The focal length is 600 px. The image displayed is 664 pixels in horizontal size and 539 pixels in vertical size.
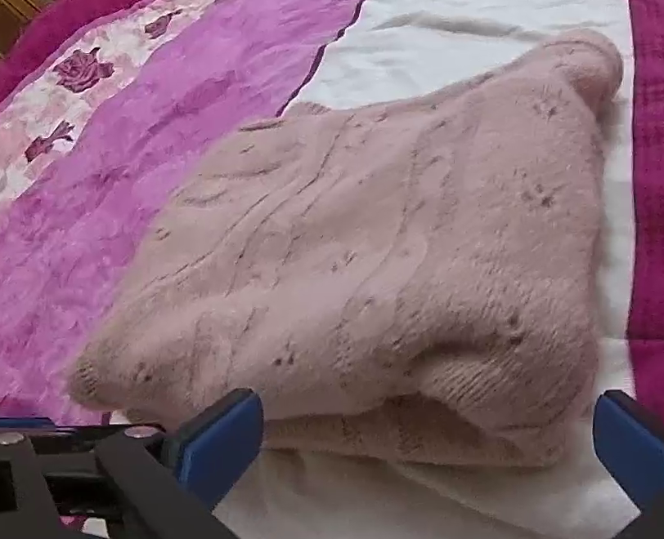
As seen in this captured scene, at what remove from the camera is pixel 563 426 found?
0.174m

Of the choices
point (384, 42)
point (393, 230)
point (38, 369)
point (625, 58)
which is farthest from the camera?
point (384, 42)

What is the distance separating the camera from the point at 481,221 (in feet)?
0.591

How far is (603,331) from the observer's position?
0.692 feet

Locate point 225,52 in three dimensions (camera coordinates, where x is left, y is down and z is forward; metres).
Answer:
(0.142, -0.274, 0.740)

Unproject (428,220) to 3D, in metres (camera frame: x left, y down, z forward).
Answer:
(-0.032, -0.017, 0.201)

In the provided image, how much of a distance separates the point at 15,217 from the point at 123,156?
0.569 ft

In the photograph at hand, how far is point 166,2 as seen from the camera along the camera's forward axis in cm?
122.8

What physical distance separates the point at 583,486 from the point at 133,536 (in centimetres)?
15.4

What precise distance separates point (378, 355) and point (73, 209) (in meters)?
0.487

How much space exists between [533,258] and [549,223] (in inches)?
0.62

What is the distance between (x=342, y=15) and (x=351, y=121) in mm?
379

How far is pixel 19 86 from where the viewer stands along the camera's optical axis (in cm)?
96.2

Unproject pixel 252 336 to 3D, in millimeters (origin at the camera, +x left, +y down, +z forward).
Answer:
(29, 24, 219)

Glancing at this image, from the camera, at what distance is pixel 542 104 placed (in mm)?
213

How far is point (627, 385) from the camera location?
0.190m

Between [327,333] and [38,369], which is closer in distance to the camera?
[327,333]

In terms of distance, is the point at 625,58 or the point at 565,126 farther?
the point at 625,58

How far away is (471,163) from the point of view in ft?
0.666

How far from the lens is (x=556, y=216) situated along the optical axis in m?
0.181

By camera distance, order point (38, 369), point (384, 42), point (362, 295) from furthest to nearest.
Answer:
point (384, 42)
point (38, 369)
point (362, 295)

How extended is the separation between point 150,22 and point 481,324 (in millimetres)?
1203
